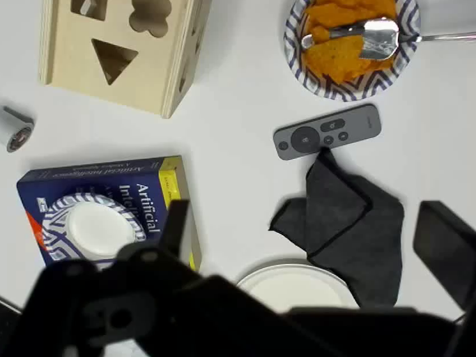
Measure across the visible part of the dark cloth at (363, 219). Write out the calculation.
Real size ~ 14.7 cm
Edge pixels: (327, 269), (384, 191)
Apparent size = sqrt((384 - 327)**2 + (269 - 191)**2) = 97 px
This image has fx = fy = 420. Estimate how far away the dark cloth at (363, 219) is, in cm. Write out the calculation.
Distance = focal length * real size / apparent size = 420 * 14.7 / 97 = 63.6 cm
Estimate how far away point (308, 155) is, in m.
0.58
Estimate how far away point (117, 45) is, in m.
0.45
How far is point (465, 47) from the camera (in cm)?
49.9
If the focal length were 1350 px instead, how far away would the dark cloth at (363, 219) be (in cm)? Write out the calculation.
Distance = focal length * real size / apparent size = 1350 * 14.7 / 97 = 204.6 cm
